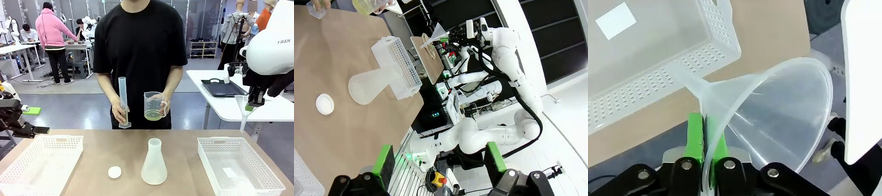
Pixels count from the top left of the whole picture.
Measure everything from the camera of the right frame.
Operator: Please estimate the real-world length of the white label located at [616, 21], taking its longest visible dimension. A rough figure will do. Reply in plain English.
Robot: About 51 millimetres.
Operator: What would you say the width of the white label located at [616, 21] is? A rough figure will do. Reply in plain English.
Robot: I'd estimate 35 millimetres.
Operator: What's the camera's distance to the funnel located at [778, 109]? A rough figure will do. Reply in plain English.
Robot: About 179 millimetres.
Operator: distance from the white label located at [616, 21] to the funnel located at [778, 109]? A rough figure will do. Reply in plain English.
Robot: It's about 290 millimetres.
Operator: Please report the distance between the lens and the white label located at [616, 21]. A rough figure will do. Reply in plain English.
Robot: The camera is 392 millimetres from the white label located at [616, 21].
